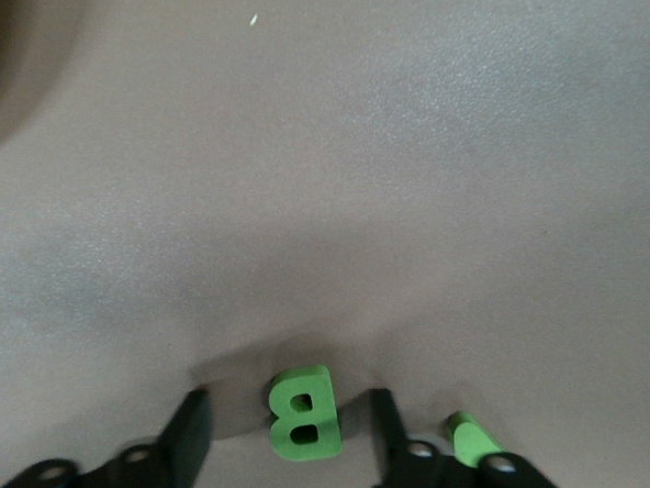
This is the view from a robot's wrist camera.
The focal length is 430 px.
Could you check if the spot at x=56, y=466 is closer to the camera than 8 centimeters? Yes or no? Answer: no
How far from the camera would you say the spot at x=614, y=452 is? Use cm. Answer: Close to 15.4 centimeters.
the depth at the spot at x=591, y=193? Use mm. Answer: Close to 142 millimeters.
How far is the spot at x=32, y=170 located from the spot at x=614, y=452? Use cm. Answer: Close to 23.0 centimeters.
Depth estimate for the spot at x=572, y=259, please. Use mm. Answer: Roughly 145 millimeters from the viewpoint.
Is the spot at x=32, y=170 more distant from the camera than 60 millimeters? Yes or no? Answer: yes
